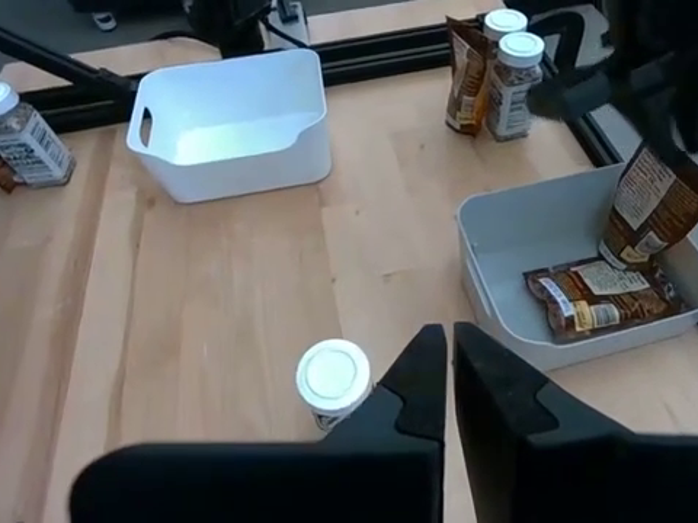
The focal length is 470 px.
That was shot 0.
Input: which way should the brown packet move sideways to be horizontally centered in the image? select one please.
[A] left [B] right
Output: [A]
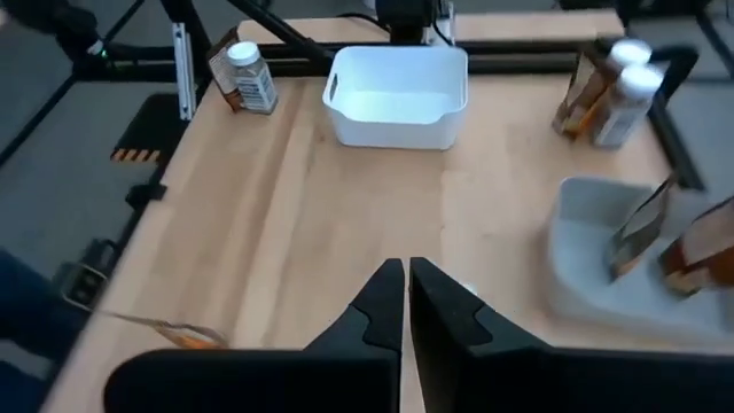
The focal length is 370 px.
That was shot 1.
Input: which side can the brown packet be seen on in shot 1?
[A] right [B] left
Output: [B]
